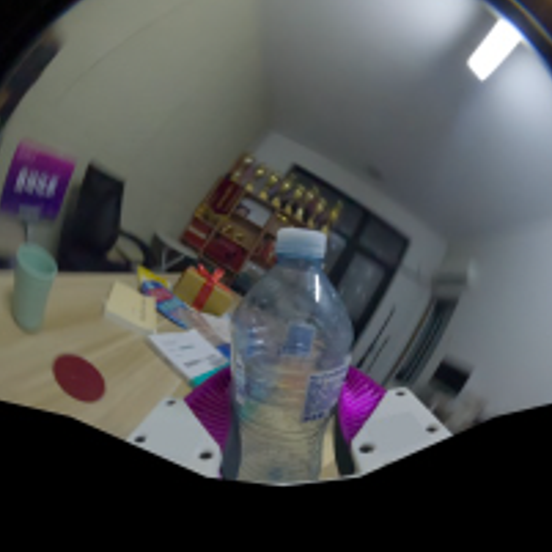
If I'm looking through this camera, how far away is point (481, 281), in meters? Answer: 2.275 meters
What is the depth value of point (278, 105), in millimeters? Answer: 2744 millimeters
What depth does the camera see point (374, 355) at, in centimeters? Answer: 367.3 centimeters
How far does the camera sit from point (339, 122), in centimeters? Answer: 249.1 centimeters
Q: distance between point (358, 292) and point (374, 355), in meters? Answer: 1.144 meters
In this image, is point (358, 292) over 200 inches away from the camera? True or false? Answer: False
